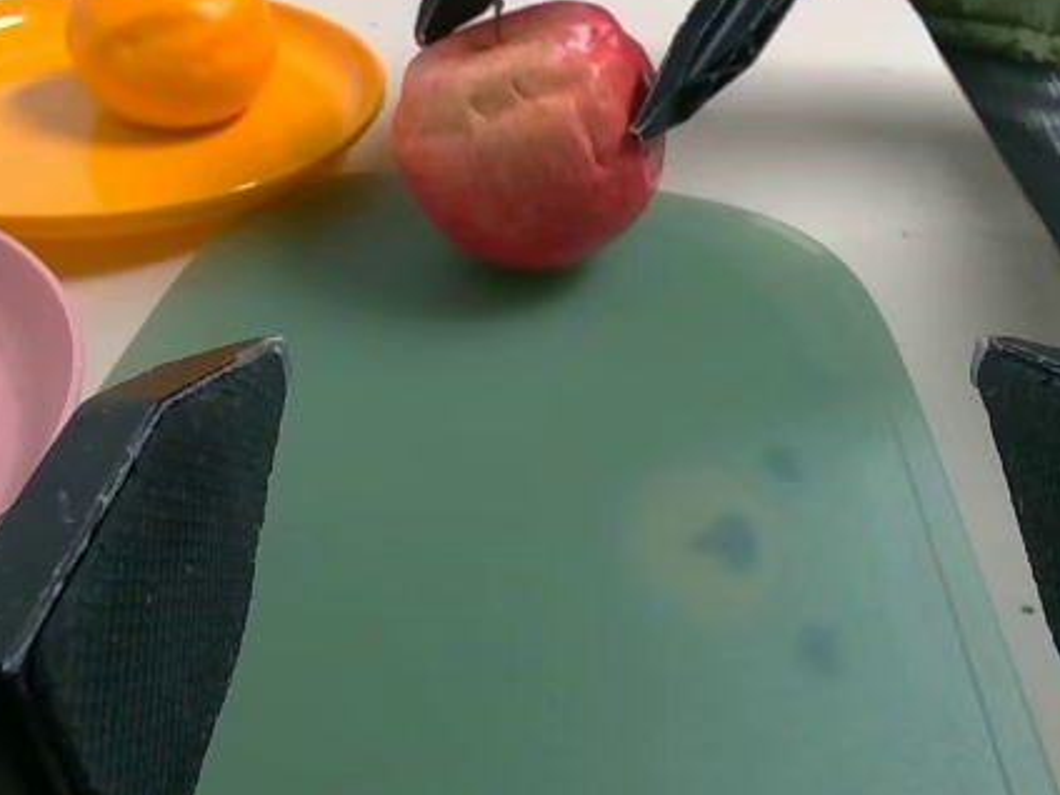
<question>Would the apple at column 518, row 151 go between two walls 9 cm apart? (yes/no)</question>
<answer>Yes.</answer>
<question>The apple at column 518, row 151 or the orange at column 168, row 26: which one is nearer the camera?</question>
<answer>The apple.</answer>
